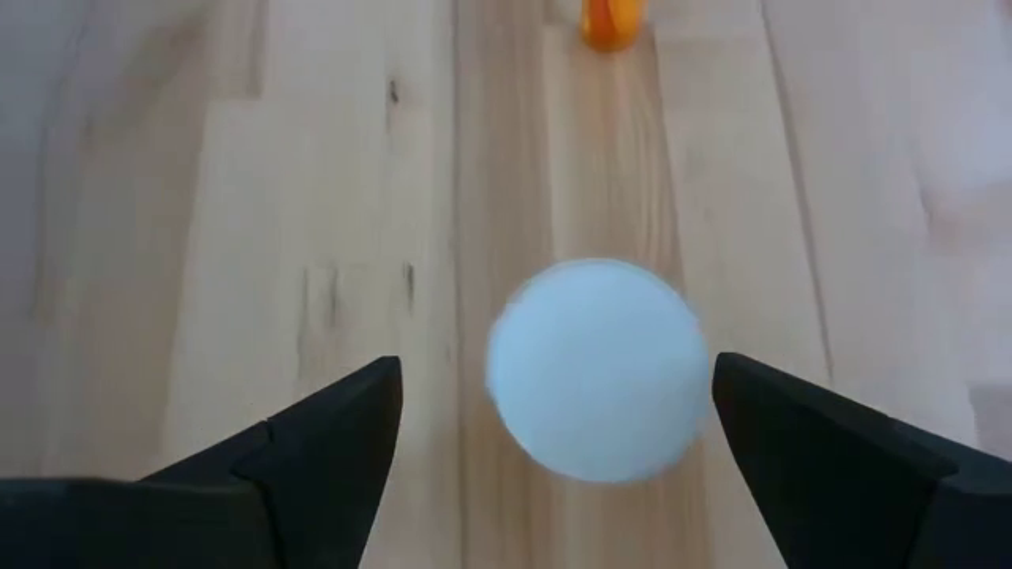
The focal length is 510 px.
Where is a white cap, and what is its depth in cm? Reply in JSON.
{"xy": [596, 369], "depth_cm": 10.4}
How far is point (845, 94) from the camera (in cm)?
19.2
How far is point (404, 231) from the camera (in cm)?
18.3
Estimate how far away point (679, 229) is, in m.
0.181
